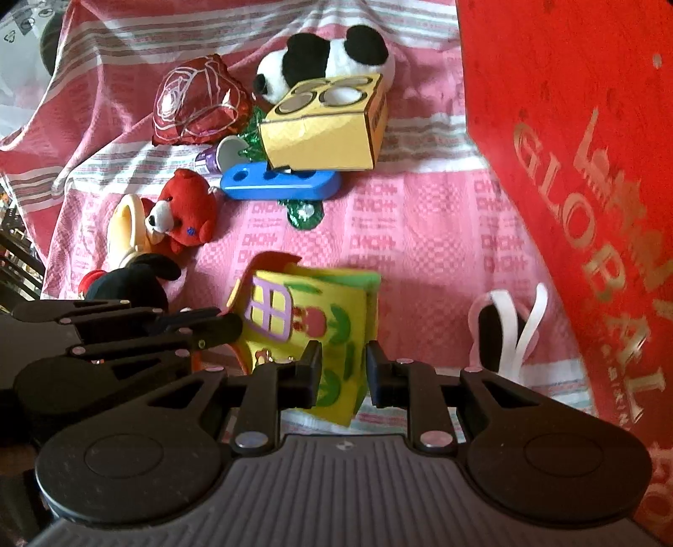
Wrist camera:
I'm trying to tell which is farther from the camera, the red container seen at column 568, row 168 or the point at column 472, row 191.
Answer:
The point at column 472, row 191
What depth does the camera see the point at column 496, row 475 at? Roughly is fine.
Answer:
4 cm
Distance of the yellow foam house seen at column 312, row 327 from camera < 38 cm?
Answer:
Yes
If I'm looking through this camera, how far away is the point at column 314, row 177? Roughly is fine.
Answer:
28 cm
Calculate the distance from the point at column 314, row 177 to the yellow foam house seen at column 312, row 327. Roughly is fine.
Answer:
17 cm
